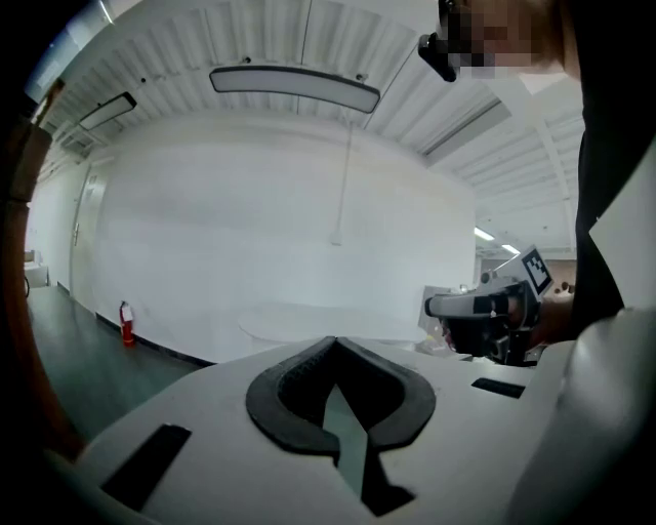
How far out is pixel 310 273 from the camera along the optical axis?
1.246 metres

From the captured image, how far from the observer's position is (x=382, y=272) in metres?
1.370

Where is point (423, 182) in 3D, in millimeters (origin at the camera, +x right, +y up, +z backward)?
(1056, 907, -1480)

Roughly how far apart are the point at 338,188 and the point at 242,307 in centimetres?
130.6

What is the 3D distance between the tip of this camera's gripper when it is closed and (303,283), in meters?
1.156

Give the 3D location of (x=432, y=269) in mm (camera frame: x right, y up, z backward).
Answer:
(1092, -78, -1488)

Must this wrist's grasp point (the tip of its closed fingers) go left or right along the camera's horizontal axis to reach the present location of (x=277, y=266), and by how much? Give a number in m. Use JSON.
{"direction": "left", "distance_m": 0.433}

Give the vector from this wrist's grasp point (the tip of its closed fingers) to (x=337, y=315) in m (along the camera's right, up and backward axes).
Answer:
(0.046, -0.342, -0.995)

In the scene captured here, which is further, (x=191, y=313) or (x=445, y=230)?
(x=445, y=230)

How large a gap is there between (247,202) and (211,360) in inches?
57.53

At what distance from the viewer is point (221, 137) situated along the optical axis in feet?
3.528

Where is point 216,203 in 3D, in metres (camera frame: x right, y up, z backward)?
(-0.964, 0.497, -1.093)

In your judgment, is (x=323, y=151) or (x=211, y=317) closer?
(x=211, y=317)

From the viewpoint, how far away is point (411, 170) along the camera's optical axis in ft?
4.756

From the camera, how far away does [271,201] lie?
1.184m

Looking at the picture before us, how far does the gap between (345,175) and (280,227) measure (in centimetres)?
75.3

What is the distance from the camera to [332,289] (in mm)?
1282

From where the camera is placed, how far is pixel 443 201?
1536 mm

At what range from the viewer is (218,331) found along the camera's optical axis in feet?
3.592

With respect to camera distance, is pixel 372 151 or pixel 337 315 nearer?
pixel 337 315

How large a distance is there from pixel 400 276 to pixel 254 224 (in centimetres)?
138.1

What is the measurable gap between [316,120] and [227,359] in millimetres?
2459

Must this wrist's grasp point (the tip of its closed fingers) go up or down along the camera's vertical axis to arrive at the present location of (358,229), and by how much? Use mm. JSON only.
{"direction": "up", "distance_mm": 341}

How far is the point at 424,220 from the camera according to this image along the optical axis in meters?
1.470

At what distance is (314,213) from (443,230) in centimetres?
145.7
